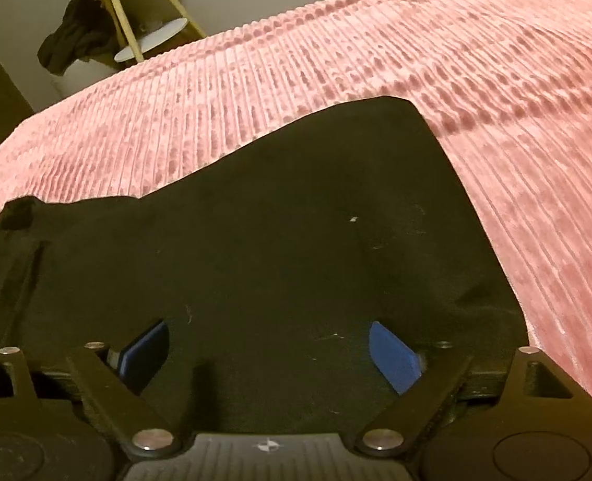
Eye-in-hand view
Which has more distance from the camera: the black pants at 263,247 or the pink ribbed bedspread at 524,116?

the pink ribbed bedspread

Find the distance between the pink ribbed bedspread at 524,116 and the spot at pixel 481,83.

2.0 inches

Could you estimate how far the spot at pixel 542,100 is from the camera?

8.8 inches

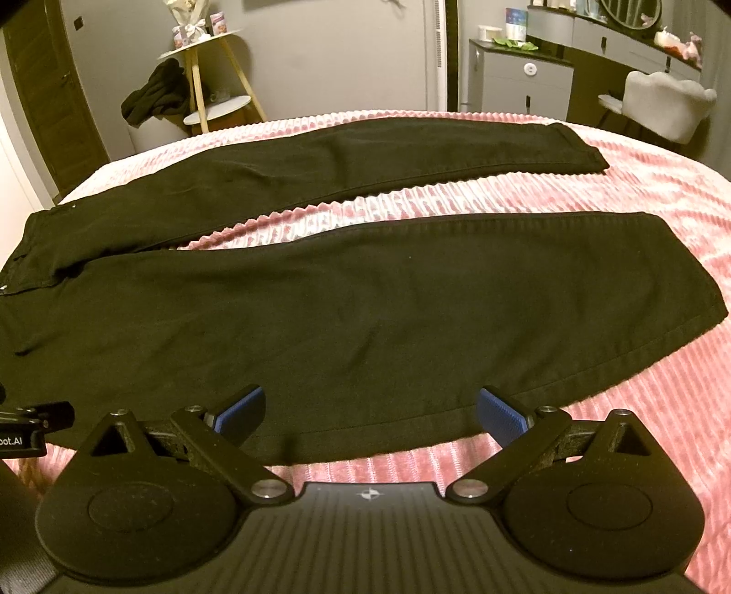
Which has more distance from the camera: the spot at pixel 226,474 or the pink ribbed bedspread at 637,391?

the pink ribbed bedspread at 637,391

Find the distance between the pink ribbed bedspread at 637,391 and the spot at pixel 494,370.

4.9 inches

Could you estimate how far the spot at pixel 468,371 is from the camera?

8.2 inches

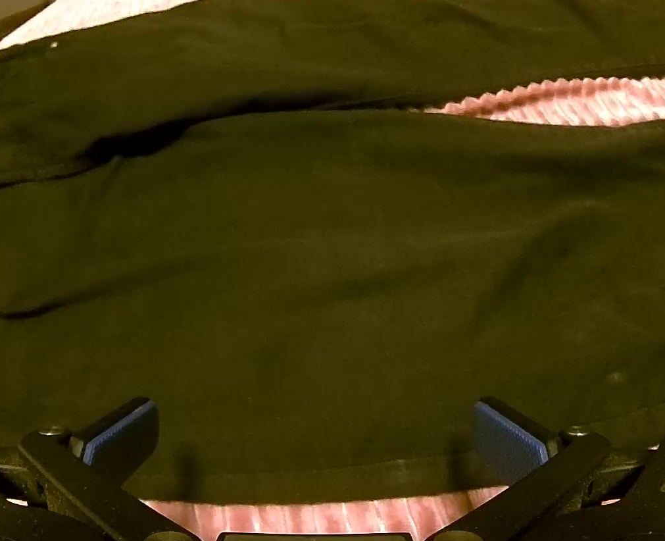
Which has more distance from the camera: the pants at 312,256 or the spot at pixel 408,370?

the pants at 312,256

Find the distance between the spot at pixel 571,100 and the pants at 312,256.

8.5 inches

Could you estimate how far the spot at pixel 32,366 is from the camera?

8.4 inches

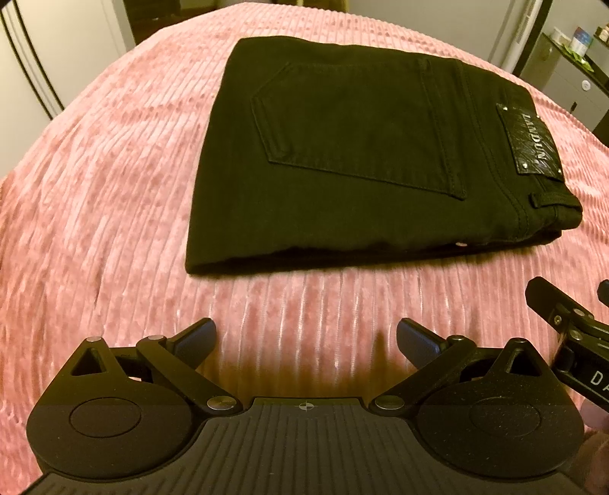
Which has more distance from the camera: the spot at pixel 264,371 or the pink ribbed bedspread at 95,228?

the pink ribbed bedspread at 95,228

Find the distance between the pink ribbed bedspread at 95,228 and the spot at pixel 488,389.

10.9 inches

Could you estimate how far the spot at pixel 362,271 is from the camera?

7.8 inches

